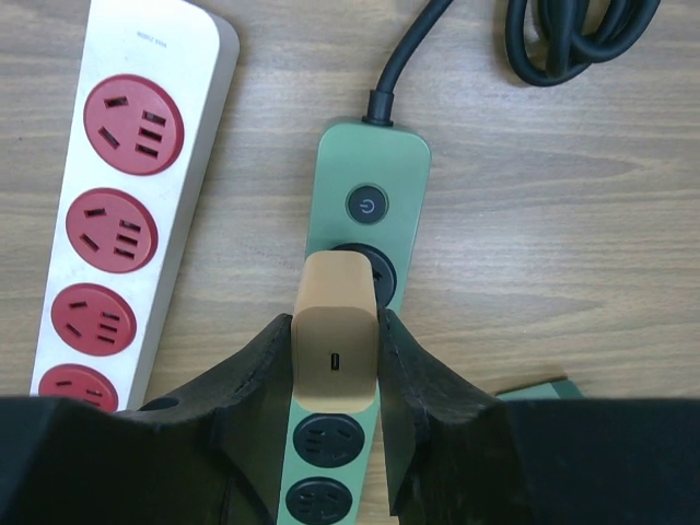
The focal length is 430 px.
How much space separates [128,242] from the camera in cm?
17.8

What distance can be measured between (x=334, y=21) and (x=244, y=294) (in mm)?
133

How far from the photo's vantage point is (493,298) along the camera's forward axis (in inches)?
8.89

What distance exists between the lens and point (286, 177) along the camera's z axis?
200 mm

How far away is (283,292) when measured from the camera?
0.222 meters

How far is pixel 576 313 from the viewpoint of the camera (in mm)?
230

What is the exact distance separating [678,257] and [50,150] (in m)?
0.309

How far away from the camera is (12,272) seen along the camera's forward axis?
8.44 inches

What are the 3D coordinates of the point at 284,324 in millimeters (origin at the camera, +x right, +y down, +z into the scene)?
(-20, 18, 132)

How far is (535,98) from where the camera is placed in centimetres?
18.9

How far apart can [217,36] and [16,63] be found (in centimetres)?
9.7

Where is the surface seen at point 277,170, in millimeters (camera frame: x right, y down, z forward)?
(-34, -44, 199)

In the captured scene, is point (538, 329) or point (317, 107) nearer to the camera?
point (317, 107)

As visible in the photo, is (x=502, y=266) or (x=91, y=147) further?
(x=502, y=266)

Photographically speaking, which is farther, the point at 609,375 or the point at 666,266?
the point at 609,375

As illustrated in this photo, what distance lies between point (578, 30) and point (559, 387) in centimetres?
17.7

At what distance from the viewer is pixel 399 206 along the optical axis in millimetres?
177

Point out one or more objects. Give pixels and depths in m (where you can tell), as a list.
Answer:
- tan plug (338, 301): 0.135 m
- green power strip (371, 164): 0.170 m
- black cable (570, 33)
- white strip (120, 197): 0.171 m
